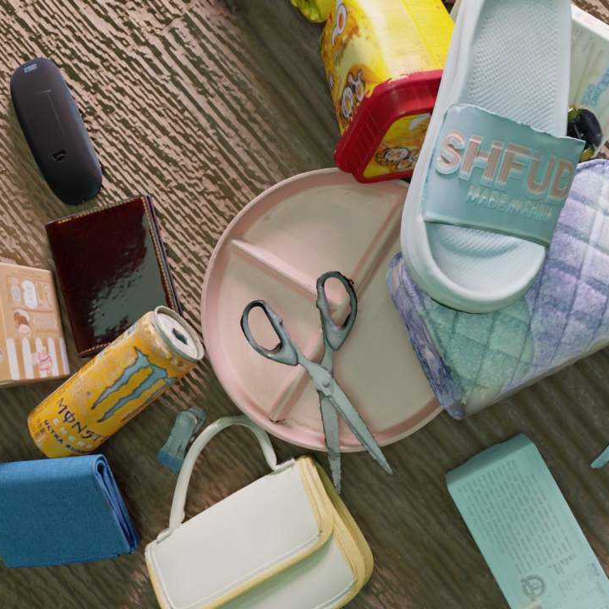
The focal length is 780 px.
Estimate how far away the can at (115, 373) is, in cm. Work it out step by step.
Opposite edges: (40, 449), (189, 324)
True size across the line of sight ≈ 15.8 cm
Size in the image = √((189 - 40)² + (449 - 324)²) = 194 px
Depth = focal length × true size / size in the image = 780 × 15.8 / 194 = 63.5 cm
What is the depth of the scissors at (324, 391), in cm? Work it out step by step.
Opposite edges: (317, 280), (390, 474)
True size across the line of sight ≈ 16.4 cm
Size in the image = √((390 - 317)² + (474 - 280)²) = 207 px
Depth = focal length × true size / size in the image = 780 × 16.4 / 207 = 61.8 cm
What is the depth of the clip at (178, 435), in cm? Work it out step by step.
Opposite edges: (196, 407), (166, 466)
True size across the line of sight ≈ 5.6 cm
Size in the image = √((196 - 166)² + (466 - 407)²) = 66 px
Depth = focal length × true size / size in the image = 780 × 5.6 / 66 = 66.2 cm
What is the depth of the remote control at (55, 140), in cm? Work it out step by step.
Opposite edges: (26, 62), (84, 202)
True size across the line of sight ≈ 13.2 cm
Size in the image = √((84 - 26)² + (202 - 62)²) = 152 px
Depth = focal length × true size / size in the image = 780 × 13.2 / 152 = 67.7 cm
